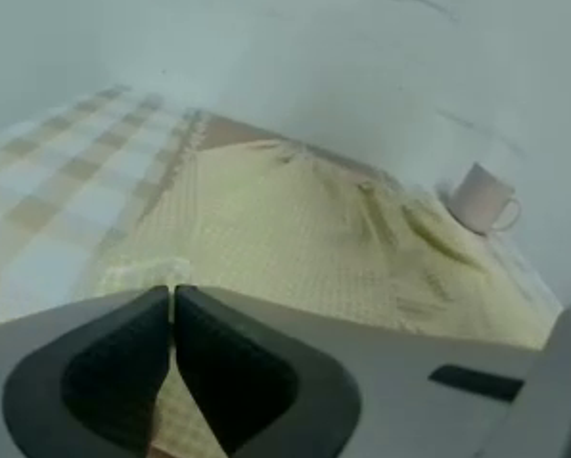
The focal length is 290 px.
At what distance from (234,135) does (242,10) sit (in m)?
0.199

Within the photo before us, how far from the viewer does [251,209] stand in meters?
0.283

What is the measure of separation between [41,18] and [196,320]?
0.598m

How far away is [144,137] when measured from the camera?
0.301m

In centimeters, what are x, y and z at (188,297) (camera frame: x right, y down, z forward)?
(-3.4, 2.7, 10.6)

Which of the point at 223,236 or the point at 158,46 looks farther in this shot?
the point at 158,46

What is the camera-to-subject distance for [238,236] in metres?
0.245

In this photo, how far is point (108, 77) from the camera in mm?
392

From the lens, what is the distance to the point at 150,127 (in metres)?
0.327

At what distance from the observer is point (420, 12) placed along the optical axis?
1.313 ft

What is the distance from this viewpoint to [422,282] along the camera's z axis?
30.6cm

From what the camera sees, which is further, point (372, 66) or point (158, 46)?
point (372, 66)

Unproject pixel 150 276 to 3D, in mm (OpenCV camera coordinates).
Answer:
(-83, 34, 175)

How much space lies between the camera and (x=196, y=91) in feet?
1.417

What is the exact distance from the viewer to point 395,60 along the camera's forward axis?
1.450ft

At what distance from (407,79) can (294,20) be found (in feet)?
0.697

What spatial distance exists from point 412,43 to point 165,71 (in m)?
0.416

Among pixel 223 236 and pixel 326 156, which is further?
pixel 326 156

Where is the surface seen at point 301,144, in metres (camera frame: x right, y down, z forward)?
(0.032, -0.139, 0.492)

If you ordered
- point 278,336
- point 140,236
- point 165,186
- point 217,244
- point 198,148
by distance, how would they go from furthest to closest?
point 198,148 > point 165,186 > point 217,244 > point 140,236 > point 278,336

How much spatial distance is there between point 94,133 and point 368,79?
1.400ft

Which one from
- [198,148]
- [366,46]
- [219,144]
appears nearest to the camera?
[198,148]

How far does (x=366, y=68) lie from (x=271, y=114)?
0.572 ft
